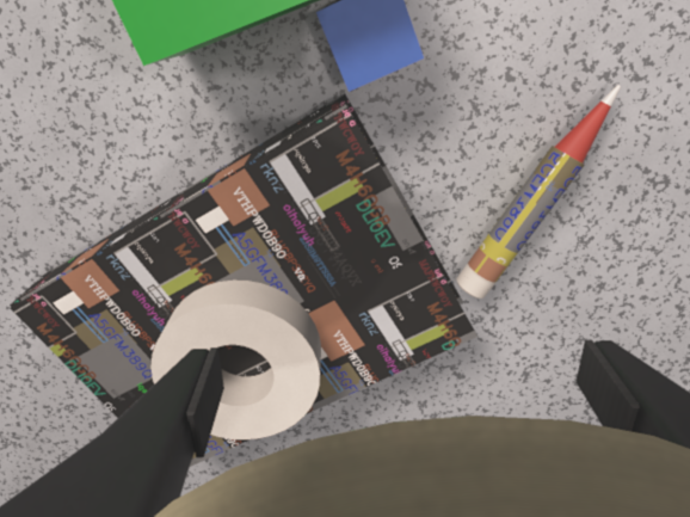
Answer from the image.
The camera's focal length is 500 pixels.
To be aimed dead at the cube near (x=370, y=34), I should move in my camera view up.
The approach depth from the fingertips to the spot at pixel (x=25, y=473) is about 125 millimeters.
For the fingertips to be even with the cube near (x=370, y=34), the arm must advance 103 millimeters.
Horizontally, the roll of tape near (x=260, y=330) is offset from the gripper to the left.
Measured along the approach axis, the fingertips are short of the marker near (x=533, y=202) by 116 millimeters.
